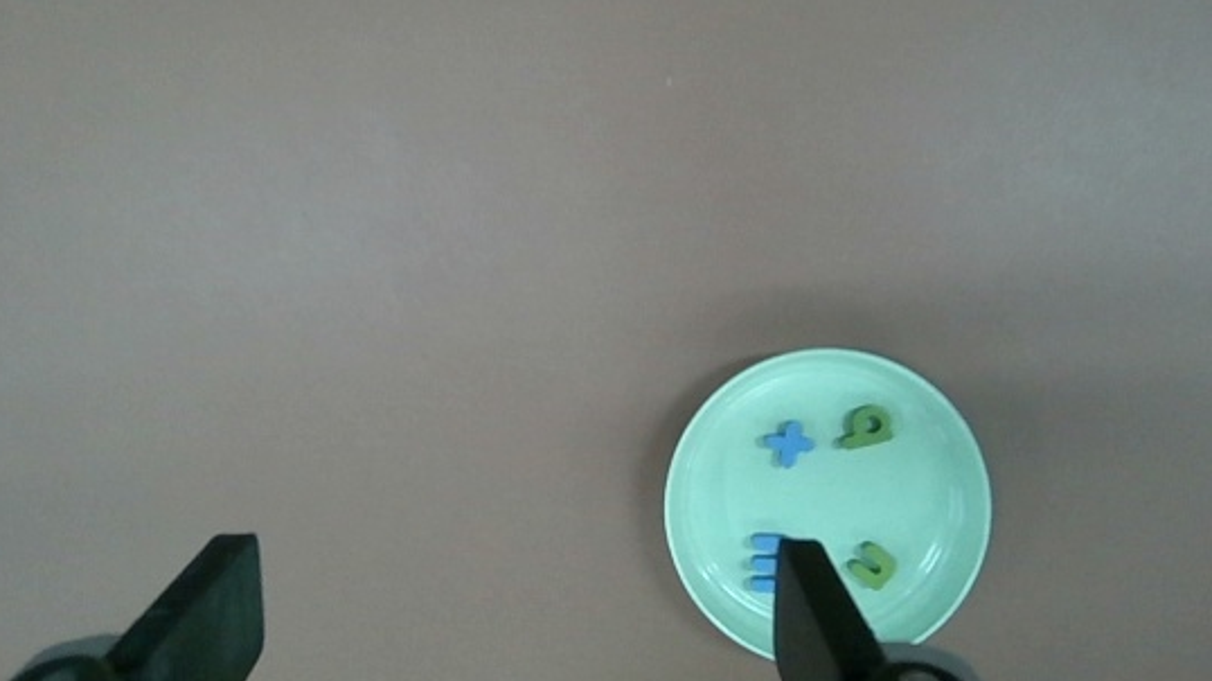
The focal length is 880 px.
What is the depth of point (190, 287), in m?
0.589
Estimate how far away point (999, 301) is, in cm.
56.4
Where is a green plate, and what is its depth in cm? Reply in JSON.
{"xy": [897, 506], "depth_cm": 55.8}
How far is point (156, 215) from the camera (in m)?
0.591
